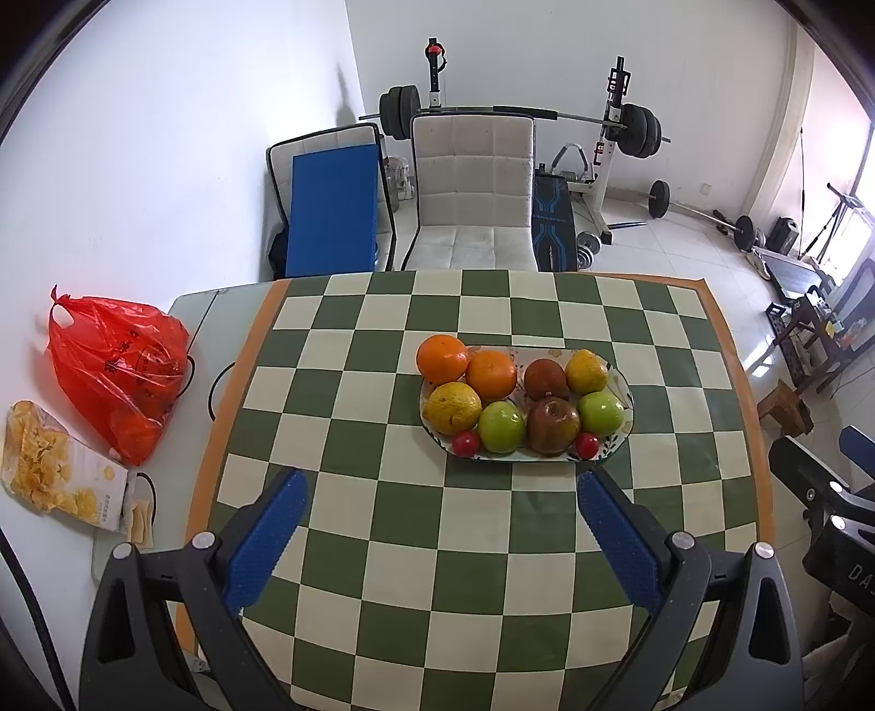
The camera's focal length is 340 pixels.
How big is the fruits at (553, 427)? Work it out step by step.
Actual size ≈ 6.4 cm
Edges: (553, 396), (553, 454)
Size in the image = 454 - 396 = 58 px
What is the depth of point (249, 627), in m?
0.28
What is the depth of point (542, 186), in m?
1.63
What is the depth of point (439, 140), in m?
0.87
